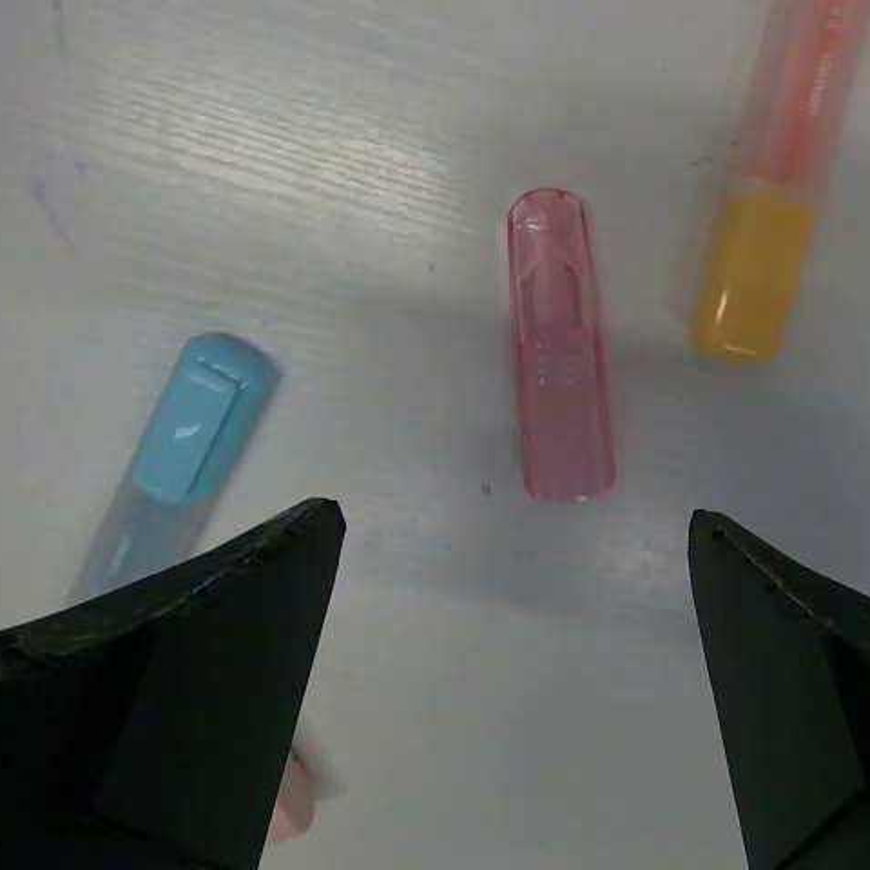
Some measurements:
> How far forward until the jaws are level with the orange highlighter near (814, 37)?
102 mm.
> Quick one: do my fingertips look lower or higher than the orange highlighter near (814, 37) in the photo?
Lower.
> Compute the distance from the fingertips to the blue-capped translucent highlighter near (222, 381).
90 mm.
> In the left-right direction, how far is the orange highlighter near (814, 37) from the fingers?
Right 72 mm.
